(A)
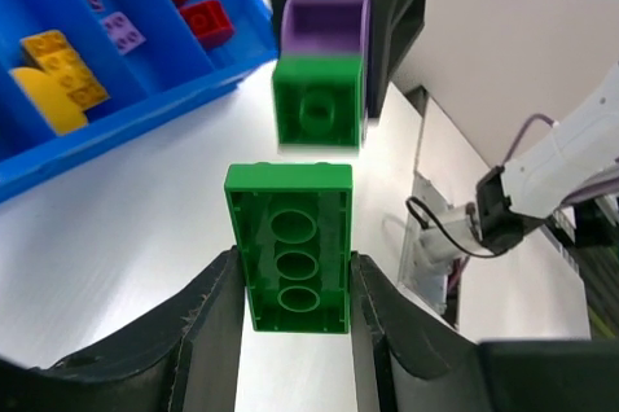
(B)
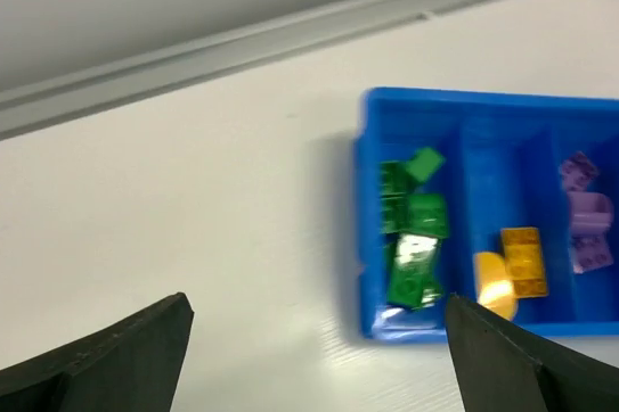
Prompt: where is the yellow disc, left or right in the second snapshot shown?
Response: right

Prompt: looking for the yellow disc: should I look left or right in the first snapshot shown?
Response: left

